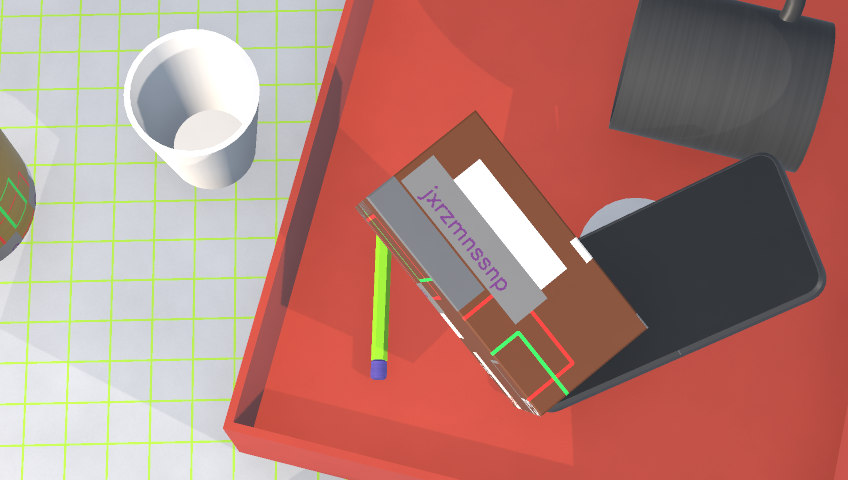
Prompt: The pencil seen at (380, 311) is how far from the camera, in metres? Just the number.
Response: 0.875

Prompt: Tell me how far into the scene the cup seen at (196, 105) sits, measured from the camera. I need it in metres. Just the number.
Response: 0.904

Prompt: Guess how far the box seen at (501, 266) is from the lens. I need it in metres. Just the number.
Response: 0.762

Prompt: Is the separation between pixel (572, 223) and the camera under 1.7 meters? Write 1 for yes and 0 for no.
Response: 1

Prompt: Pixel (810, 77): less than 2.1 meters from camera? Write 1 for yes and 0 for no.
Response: 1

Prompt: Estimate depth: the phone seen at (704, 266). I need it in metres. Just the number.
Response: 0.826

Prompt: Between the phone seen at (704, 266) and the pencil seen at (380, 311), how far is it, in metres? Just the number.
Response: 0.168

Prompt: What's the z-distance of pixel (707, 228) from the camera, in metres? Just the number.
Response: 0.829

